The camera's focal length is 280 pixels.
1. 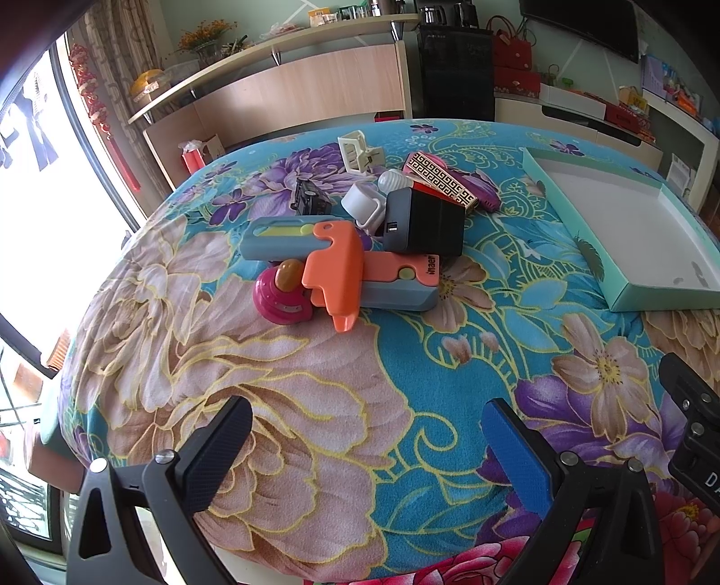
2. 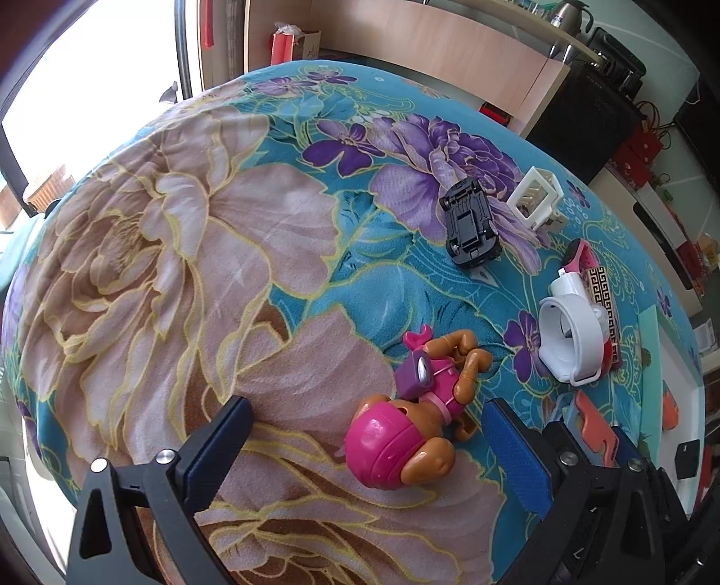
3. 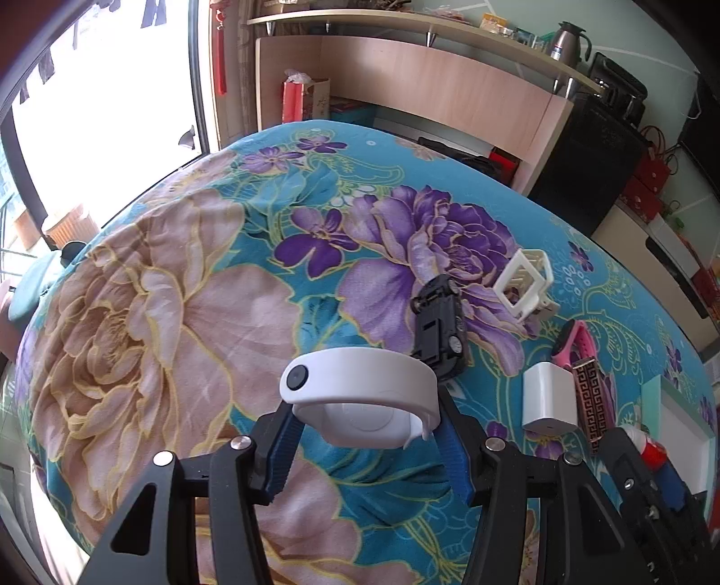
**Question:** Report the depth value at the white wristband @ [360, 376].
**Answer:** Around 8.5 centimeters.

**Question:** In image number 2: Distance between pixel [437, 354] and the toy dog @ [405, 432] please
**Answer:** About 4.0 centimeters.

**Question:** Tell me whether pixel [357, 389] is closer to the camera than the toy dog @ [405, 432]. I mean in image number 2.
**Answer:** No.

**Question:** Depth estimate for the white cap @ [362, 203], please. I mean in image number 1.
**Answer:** Somewhere near 18.2 centimeters.

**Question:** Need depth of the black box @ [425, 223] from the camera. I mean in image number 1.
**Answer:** Roughly 16.1 centimeters from the viewpoint.

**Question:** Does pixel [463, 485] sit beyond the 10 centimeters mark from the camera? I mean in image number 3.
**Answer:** No.

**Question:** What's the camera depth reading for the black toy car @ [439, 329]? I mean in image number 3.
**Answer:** 15.6 centimeters from the camera.

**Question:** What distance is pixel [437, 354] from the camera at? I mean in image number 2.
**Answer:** Estimated at 11.6 centimeters.

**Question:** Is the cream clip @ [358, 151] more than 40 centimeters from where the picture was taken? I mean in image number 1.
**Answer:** No.

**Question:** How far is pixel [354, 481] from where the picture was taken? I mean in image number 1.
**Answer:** The depth is 11.7 centimeters.

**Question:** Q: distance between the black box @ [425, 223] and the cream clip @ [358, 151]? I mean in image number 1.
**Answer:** 16.7 centimeters

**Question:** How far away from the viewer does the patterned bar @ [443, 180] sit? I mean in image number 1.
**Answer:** Looks like 22.2 centimeters.

